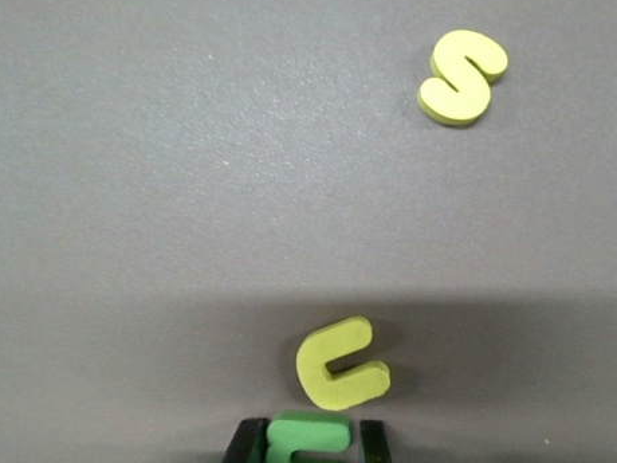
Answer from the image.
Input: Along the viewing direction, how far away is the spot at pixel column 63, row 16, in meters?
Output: 0.161 m
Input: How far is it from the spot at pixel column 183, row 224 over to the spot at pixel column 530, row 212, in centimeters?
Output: 10.2 cm
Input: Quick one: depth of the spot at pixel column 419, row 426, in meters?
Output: 0.151 m
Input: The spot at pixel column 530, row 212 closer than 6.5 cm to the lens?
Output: no
